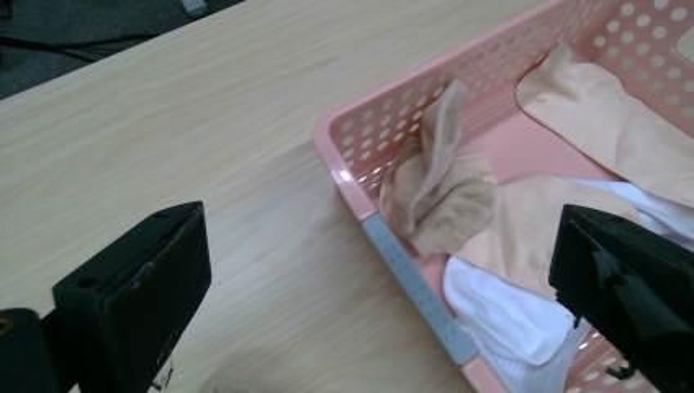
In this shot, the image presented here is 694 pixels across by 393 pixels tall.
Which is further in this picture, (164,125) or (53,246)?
(164,125)

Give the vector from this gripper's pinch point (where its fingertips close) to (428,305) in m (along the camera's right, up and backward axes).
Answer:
(0.028, -0.043, -0.050)

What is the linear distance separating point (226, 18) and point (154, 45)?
73 mm

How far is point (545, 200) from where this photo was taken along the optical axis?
0.790 ft

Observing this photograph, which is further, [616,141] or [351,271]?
[616,141]

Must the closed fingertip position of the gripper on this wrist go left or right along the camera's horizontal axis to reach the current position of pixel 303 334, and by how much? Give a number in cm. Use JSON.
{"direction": "left", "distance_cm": 3.8}

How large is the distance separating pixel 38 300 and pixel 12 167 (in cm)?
11.7

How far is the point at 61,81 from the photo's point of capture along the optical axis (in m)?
0.32

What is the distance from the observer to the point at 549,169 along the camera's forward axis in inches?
11.20

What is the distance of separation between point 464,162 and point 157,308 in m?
0.24

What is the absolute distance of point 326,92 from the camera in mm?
315

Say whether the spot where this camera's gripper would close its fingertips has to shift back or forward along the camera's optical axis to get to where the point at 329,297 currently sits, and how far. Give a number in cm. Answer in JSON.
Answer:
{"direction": "forward", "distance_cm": 13.2}

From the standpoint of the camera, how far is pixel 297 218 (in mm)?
268

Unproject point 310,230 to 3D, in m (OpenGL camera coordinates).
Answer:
(-0.027, -0.025, -0.265)

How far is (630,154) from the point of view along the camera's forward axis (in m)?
0.28

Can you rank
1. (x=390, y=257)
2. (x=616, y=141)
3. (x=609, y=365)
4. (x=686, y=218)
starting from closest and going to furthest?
(x=390, y=257), (x=609, y=365), (x=686, y=218), (x=616, y=141)

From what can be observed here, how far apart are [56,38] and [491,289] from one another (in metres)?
1.47

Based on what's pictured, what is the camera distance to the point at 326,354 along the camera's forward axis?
231mm

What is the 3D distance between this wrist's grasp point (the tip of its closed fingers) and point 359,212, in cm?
6.8

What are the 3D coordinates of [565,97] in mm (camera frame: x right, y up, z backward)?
(189, 86, -305)

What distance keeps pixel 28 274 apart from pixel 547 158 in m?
0.40

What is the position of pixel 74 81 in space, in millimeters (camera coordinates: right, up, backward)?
(-246, 104, -318)

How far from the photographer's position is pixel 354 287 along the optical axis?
24.9 cm

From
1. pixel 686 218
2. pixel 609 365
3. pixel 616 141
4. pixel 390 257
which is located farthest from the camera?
pixel 616 141

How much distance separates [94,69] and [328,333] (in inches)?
12.40

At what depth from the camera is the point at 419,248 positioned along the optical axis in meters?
0.24

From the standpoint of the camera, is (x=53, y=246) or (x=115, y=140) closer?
(x=53, y=246)
